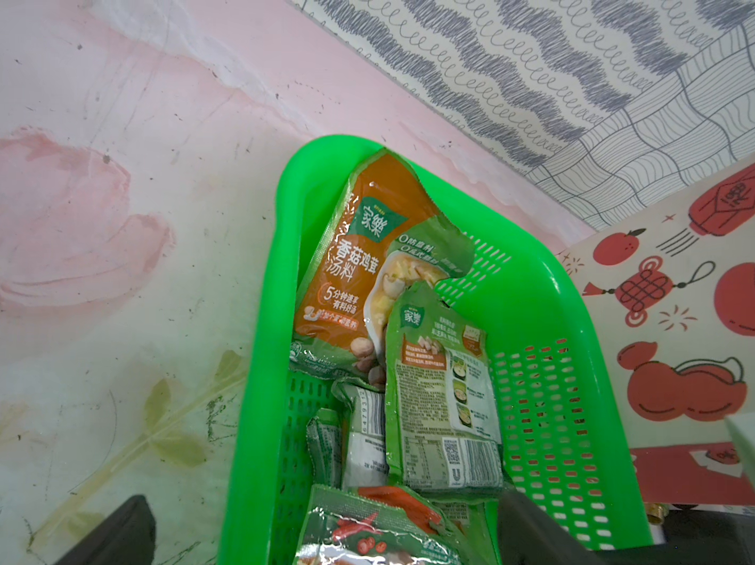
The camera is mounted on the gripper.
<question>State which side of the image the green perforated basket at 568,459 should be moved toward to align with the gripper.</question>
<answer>Left</answer>
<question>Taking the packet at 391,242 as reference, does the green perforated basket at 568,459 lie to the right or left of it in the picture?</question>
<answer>Right</answer>
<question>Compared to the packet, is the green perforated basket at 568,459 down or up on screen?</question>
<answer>Down</answer>
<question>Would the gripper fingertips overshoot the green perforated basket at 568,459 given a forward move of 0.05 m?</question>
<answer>Nope</answer>
